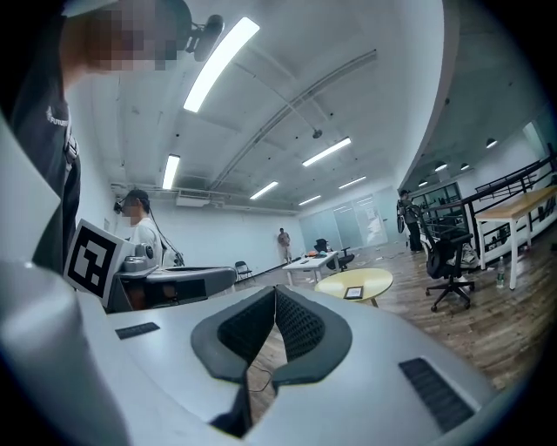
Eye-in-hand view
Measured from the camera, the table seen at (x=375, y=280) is 78.0 centimetres away.
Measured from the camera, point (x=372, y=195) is 521.7 centimetres away.
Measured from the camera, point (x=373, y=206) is 523.1 centimetres away.
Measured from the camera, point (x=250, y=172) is 441.4 centimetres away.
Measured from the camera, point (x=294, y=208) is 712.1 centimetres away.
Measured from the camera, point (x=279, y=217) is 698.3 centimetres away.
